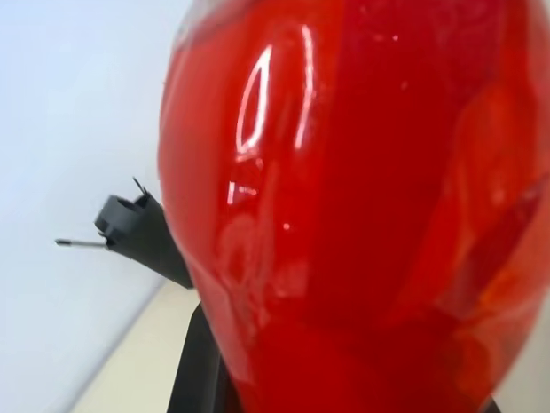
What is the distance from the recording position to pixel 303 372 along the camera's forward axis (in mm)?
67

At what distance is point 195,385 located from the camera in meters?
0.069

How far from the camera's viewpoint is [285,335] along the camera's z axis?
77 mm

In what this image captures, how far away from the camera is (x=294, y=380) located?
2.59 inches

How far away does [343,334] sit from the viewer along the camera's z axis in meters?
0.079

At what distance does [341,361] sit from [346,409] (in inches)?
0.40

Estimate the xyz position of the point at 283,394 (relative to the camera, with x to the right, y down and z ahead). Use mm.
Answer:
(2, 35, 64)

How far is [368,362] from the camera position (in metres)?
0.073

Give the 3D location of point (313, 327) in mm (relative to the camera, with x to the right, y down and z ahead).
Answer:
(9, 28, 81)

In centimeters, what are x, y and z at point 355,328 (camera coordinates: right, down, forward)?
(2.0, 3.0, 8.6)

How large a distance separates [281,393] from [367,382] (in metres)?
0.018

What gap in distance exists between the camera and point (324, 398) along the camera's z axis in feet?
0.206

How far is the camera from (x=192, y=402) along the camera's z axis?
6.8 cm

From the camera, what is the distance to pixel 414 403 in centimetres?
7.0
